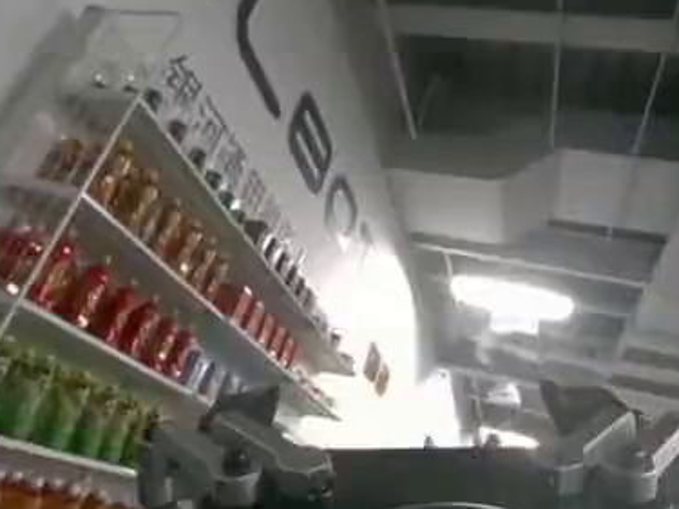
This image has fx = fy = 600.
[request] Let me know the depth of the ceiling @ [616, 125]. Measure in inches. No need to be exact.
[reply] 180 in.
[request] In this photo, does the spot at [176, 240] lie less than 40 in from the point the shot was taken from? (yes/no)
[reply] No.
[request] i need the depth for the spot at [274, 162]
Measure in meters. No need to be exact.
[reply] 3.32 m.
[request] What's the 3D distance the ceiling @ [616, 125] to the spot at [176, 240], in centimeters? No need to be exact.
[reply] 379 cm.
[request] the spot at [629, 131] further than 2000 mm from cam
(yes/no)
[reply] Yes.
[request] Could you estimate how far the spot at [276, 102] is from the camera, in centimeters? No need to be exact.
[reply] 323 cm.
